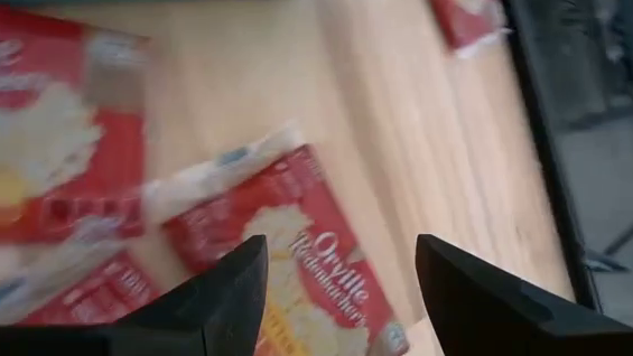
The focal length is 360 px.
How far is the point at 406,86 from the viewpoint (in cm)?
31.6

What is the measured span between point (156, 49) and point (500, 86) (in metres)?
0.363

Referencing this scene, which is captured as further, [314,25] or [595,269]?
[595,269]

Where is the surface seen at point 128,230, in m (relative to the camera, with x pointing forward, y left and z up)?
(0.176, 0.093, -0.026)

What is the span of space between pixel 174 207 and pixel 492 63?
0.376 metres

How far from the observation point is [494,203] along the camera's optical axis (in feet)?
1.195

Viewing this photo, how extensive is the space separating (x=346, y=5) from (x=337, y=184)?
14.7cm

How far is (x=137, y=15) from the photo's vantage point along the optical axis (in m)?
0.198

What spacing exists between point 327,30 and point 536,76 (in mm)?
282

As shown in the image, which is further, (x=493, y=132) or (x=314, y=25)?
(x=493, y=132)

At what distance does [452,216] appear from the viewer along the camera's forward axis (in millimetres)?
323

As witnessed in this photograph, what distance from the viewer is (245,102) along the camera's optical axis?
22.7 centimetres

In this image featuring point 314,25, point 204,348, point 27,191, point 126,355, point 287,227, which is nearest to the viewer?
point 126,355

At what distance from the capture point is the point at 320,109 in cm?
26.0

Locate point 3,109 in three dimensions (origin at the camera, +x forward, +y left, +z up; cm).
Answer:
(15.6, 13.7, 3.0)

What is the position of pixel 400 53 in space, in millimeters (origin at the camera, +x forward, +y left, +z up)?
(319, -74, 109)

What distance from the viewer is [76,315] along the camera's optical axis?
0.152m

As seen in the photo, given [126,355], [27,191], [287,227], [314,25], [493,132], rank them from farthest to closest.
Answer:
[493,132] → [314,25] → [287,227] → [27,191] → [126,355]

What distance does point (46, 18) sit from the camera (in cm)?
16.9

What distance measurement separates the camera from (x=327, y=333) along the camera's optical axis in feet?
0.707

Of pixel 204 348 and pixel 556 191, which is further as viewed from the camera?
pixel 556 191

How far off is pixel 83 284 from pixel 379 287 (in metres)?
0.171

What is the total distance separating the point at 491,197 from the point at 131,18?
0.338m
